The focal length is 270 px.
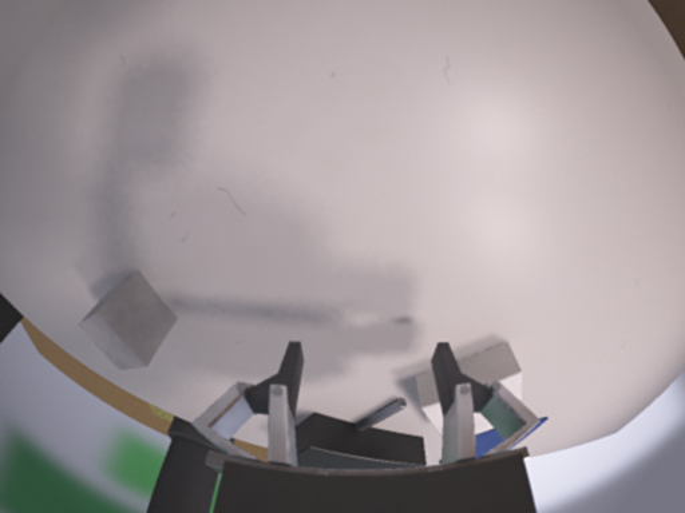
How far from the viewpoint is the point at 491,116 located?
8.8 centimetres

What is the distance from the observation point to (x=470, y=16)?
67 mm

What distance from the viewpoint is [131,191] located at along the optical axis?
0.359 feet

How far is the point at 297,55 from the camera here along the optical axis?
8.1 cm

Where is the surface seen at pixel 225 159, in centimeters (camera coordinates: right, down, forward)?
(-4.9, -4.1, 10.2)

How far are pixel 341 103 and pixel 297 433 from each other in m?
0.25

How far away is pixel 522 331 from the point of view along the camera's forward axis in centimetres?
14.7

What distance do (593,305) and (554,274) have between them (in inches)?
2.52

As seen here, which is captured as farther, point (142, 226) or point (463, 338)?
point (463, 338)

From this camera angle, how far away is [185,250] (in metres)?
0.13

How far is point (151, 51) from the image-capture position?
7.5 centimetres

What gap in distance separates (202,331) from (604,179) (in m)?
0.25

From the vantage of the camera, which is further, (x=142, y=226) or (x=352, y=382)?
(x=352, y=382)

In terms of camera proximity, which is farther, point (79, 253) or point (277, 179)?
point (79, 253)

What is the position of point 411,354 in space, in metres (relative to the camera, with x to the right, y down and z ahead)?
(0.042, 0.061, 0.157)

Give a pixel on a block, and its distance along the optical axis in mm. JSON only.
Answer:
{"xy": [129, 322], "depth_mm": 117}

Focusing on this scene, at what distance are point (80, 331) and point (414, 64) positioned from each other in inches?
13.87

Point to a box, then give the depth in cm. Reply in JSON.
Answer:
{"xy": [355, 446], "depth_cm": 18.9}

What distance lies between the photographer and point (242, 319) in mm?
149
